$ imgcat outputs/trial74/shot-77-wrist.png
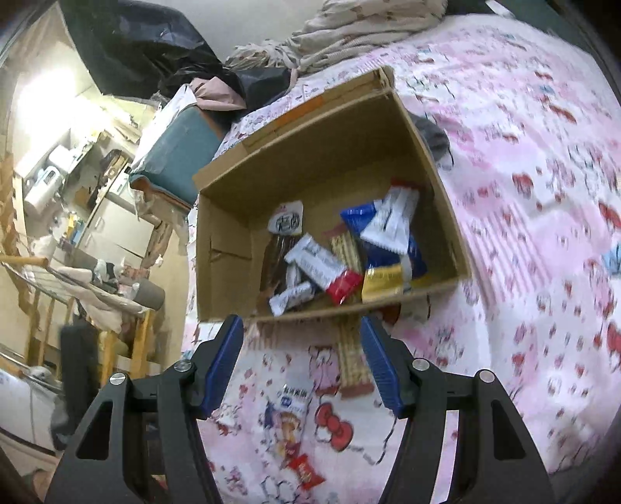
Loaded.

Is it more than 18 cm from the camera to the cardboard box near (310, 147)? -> yep
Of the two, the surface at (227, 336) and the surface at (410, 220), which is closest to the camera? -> the surface at (227, 336)
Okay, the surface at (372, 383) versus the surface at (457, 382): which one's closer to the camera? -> the surface at (457, 382)
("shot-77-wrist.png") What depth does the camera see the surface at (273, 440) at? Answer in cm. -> 22.6 cm
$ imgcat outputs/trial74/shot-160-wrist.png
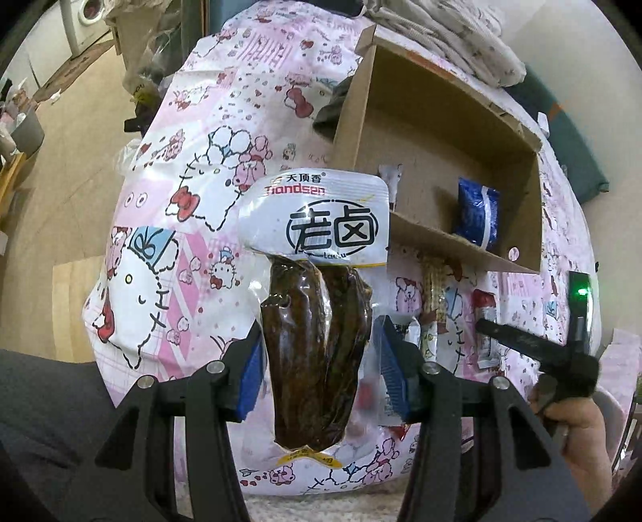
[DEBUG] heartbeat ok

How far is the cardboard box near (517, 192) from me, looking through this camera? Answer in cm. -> 27.6 cm
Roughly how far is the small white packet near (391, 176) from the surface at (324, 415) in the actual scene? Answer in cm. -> 25.7 cm
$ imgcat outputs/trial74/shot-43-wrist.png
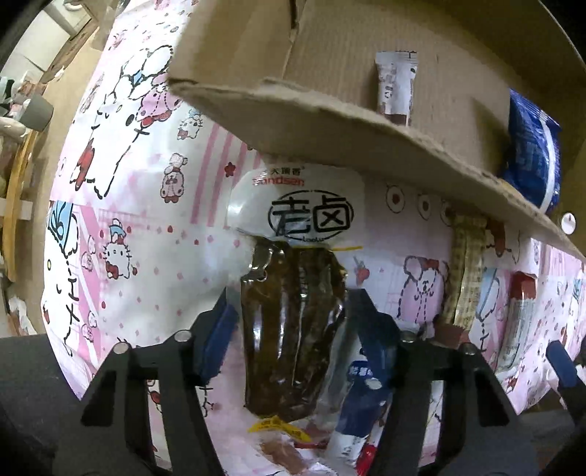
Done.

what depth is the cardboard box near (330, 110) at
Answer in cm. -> 3.2 cm
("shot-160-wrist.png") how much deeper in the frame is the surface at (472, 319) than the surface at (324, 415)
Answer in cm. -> 19.1 cm
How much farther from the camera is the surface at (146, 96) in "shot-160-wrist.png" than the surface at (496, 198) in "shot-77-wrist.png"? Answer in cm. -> 22.4 cm
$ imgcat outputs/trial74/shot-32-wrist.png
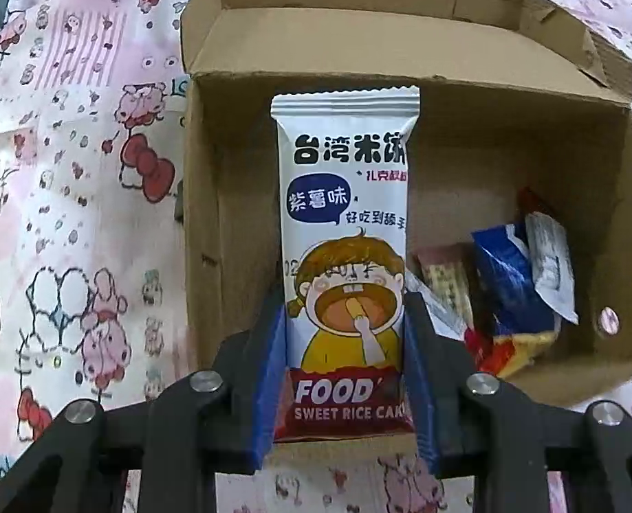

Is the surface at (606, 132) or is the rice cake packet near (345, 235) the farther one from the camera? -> the surface at (606, 132)
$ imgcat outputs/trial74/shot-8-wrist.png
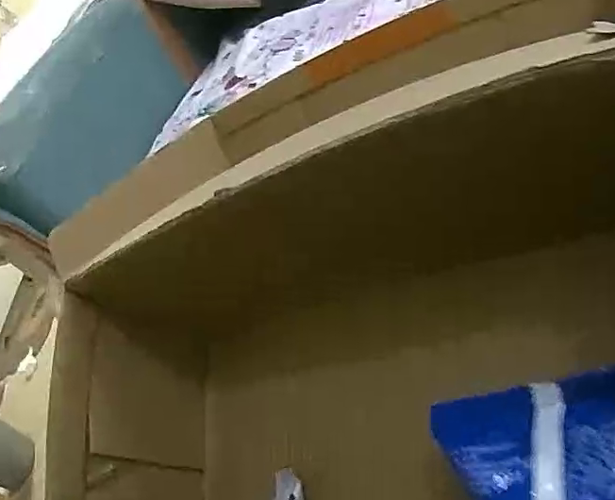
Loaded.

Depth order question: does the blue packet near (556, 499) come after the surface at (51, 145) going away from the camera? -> nope
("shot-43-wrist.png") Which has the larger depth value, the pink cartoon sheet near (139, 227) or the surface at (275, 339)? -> the pink cartoon sheet near (139, 227)
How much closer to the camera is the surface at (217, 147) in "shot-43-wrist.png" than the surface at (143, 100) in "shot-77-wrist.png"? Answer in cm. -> 79.7 cm
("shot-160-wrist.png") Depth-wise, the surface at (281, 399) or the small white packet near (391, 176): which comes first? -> the surface at (281, 399)
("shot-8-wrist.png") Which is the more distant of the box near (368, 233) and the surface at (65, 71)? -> the surface at (65, 71)
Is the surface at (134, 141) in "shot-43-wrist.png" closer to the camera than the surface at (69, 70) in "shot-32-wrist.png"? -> yep
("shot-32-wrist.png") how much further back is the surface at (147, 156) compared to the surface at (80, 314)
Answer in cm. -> 4.1 cm
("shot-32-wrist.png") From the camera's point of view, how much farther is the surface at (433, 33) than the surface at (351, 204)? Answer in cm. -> 14.9 cm
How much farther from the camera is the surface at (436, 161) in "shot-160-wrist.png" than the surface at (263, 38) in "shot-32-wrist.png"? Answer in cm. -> 7.5 cm
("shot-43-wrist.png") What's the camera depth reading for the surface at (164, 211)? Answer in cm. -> 11.3 cm
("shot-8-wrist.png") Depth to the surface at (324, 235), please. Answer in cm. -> 23.8 cm
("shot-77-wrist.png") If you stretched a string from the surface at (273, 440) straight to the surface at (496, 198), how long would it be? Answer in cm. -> 38.5 cm
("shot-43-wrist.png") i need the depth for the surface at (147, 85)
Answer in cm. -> 11.7 cm
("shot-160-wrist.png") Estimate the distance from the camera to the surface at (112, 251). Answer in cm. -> 19.0 cm
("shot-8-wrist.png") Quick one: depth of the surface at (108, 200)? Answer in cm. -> 32.9 cm
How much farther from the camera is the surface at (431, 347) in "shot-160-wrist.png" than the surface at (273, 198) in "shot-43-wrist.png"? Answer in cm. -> 10.1 cm
